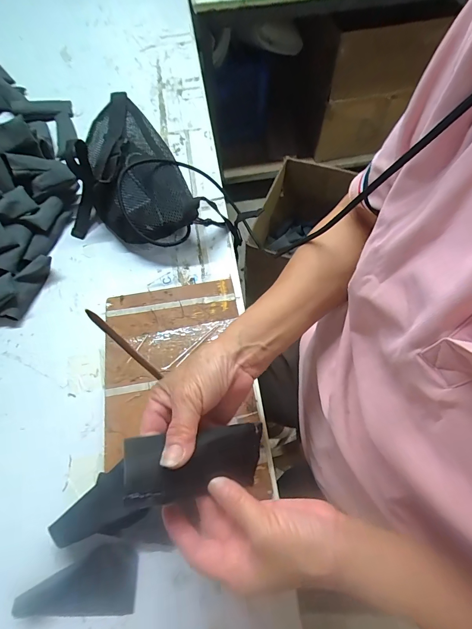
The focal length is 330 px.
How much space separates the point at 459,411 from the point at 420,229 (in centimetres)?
11.5

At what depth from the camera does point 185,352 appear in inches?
16.67

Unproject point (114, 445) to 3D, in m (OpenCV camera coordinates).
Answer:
(-0.138, 0.150, 0.377)

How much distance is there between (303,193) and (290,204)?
0.199 ft

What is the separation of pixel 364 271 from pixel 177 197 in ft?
1.004

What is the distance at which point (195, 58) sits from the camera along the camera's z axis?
763 mm

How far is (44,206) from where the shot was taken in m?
0.515

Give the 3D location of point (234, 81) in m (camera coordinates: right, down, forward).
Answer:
(-0.007, -0.865, 1.231)

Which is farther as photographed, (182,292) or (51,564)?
(182,292)

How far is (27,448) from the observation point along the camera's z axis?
392 millimetres

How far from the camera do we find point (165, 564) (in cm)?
33.4

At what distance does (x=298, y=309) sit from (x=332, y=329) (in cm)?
8.5

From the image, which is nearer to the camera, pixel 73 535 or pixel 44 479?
pixel 73 535

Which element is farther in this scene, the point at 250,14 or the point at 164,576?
the point at 250,14

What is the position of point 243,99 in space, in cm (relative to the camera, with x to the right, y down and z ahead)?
(3.0, -85.9, 132.6)

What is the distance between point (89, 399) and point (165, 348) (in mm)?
112

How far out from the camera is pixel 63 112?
25.93 inches

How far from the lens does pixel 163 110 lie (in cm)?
67.9

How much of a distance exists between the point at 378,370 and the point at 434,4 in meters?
1.264

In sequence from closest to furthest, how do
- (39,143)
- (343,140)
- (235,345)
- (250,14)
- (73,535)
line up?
1. (235,345)
2. (73,535)
3. (39,143)
4. (250,14)
5. (343,140)

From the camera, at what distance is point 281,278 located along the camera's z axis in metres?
0.328

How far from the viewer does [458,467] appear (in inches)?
7.88

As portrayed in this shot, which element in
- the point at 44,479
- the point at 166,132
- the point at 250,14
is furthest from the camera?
the point at 250,14
